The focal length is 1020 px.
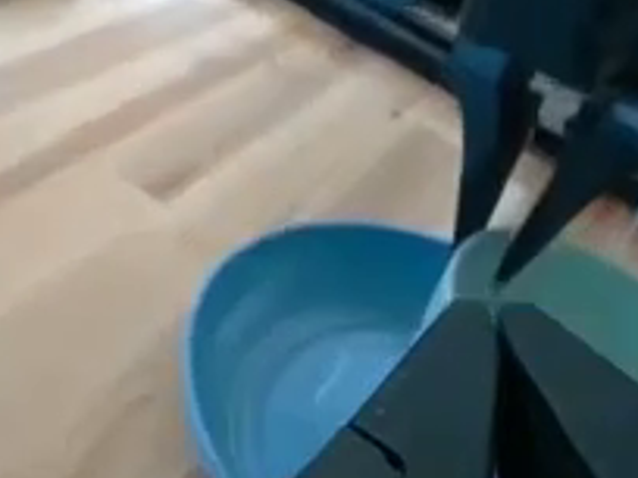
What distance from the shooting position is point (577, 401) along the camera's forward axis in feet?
0.260

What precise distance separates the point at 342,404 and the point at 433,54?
419mm

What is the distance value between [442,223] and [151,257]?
20.0cm

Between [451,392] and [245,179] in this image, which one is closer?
[451,392]

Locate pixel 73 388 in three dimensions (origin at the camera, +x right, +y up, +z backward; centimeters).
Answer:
(-8.6, -5.3, -37.4)

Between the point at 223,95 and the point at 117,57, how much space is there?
0.065 meters

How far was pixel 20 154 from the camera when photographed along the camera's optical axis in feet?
1.561

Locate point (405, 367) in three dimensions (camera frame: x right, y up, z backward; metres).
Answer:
(0.008, -0.011, -0.088)

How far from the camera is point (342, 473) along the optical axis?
69mm

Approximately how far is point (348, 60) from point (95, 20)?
0.641 feet

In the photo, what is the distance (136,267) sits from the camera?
17.42 inches

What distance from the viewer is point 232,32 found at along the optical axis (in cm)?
69.2

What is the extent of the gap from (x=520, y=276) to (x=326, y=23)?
0.408m

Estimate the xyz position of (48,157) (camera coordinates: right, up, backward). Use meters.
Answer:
(-0.125, 0.039, -0.485)

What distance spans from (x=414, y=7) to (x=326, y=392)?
47.0 centimetres

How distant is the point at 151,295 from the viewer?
0.433m

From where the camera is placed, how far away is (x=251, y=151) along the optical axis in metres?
0.566

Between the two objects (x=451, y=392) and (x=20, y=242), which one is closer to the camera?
(x=451, y=392)

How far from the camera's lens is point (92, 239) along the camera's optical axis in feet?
1.467

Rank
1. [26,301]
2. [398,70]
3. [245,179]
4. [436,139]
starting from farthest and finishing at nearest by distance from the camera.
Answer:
[398,70], [436,139], [245,179], [26,301]

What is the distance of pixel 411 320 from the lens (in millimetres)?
479

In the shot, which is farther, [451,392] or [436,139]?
[436,139]

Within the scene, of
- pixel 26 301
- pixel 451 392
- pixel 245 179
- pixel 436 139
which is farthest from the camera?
pixel 436 139
